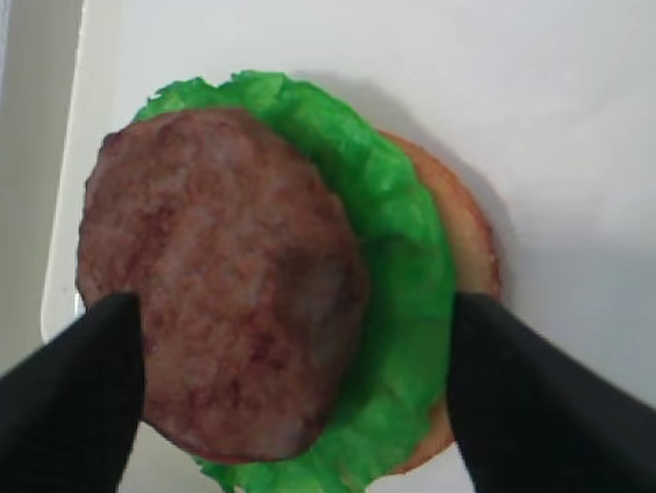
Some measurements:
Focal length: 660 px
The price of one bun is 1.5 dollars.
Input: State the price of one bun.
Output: 1.5 dollars
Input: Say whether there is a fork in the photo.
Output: No, there isn't.
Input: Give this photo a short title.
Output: Burger Layers Under a Gripper
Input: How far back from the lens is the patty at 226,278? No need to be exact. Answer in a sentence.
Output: The distance between the camera and the patty at 226,278 comes out to 16 cm.
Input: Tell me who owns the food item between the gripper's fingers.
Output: Can't tell from the photo.
